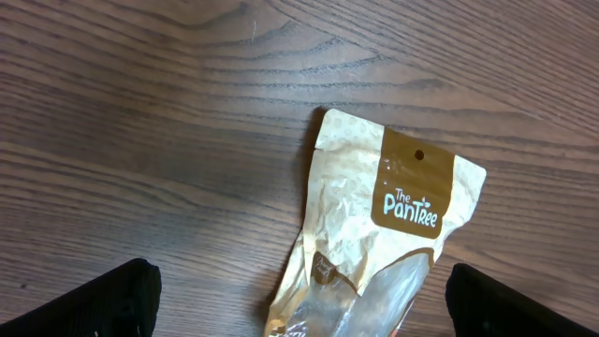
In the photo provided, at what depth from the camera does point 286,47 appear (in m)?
0.197

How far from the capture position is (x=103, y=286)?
0.074 meters

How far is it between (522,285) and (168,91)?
0.357 metres

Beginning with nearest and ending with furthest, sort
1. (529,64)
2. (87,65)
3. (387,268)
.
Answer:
(87,65) < (387,268) < (529,64)

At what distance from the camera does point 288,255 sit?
23.7 centimetres

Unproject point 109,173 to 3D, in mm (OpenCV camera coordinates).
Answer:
(-125, 3, 197)

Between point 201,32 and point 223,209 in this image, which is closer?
point 201,32

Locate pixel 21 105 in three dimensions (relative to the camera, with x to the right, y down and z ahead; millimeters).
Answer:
(-165, -38, 178)

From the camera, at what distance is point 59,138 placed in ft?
0.611

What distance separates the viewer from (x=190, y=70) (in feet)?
0.624

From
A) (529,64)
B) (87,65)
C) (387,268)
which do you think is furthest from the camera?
(529,64)

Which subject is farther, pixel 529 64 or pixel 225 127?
pixel 529 64

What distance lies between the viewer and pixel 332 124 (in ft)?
0.653

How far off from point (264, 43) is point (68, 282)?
0.694ft

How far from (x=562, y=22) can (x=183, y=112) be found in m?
0.286

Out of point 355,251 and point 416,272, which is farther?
point 416,272

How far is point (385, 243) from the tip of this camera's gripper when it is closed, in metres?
0.122

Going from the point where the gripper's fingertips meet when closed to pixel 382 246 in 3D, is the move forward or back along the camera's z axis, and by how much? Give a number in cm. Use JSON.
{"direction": "forward", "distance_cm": 10.6}

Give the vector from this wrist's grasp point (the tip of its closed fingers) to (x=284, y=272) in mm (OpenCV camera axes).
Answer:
(-11, 48, 144)

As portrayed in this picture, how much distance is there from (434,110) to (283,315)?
0.191 meters

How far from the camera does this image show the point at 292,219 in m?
0.229

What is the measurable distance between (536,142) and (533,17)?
9.9 cm

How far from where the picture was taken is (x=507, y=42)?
0.225 meters

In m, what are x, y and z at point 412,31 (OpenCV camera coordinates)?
(0.077, -0.095, 0.209)

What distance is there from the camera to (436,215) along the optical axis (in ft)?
0.713

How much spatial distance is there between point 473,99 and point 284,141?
148 mm

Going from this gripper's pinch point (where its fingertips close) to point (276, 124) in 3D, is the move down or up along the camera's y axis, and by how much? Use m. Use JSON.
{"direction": "up", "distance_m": 0.065}
